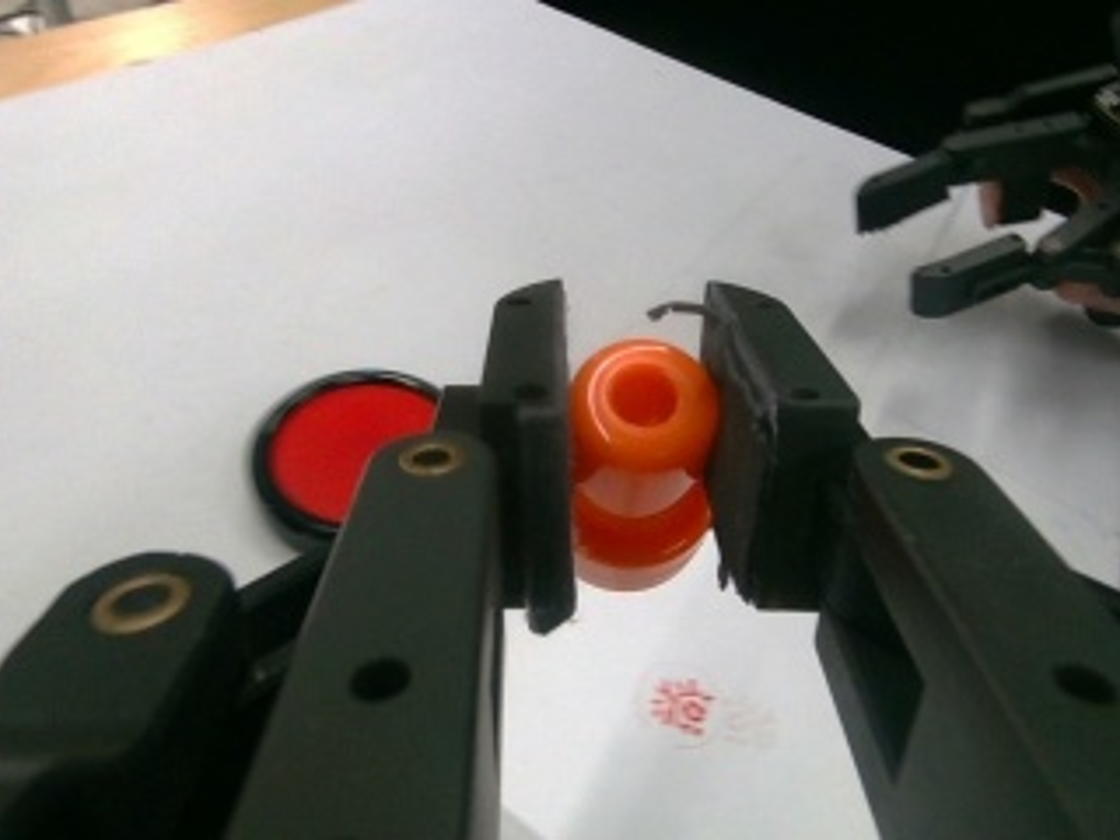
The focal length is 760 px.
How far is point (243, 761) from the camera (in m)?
0.06
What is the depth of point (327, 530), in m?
0.21
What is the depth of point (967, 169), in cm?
31.3
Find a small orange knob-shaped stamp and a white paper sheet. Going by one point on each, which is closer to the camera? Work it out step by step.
Small orange knob-shaped stamp: pixel (645, 404), depth ≈ 10.5 cm
White paper sheet: pixel (229, 222), depth ≈ 31.0 cm
Depths: 10.5 < 31.0
Closer: small orange knob-shaped stamp
